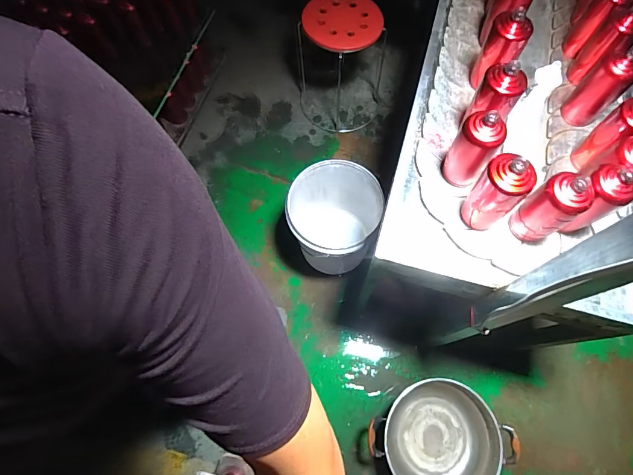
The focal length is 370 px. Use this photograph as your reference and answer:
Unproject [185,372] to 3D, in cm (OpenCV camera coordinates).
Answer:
(-6.6, 6.8, 19.6)

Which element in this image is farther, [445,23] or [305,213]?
[305,213]

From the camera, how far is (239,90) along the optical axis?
197.6 centimetres

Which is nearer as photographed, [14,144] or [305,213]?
[14,144]

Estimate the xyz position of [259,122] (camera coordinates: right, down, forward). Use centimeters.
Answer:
(-26.5, -55.2, 177.6)

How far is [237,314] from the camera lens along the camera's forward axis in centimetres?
20.0

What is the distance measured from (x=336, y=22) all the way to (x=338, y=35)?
96mm

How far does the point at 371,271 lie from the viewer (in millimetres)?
1114

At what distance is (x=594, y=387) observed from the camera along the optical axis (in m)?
1.191

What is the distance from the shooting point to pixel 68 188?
5.11 inches

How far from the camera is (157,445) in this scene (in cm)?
126.4

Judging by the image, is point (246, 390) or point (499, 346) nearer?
point (246, 390)

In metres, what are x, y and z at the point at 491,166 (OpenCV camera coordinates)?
(0.306, -0.125, 0.620)

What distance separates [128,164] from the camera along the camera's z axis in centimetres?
14.8

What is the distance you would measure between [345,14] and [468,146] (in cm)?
101.8

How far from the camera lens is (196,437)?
4.167ft

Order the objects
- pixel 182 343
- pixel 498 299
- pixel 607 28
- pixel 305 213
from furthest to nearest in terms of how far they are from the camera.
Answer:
1. pixel 305 213
2. pixel 607 28
3. pixel 498 299
4. pixel 182 343

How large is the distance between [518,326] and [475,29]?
0.854m

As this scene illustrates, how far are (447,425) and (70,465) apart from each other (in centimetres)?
116.1

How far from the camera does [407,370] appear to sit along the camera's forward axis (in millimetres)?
1274

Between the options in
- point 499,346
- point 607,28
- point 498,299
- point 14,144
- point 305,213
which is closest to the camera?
point 14,144

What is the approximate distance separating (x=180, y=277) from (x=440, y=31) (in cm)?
105.2

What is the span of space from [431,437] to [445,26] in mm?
1215
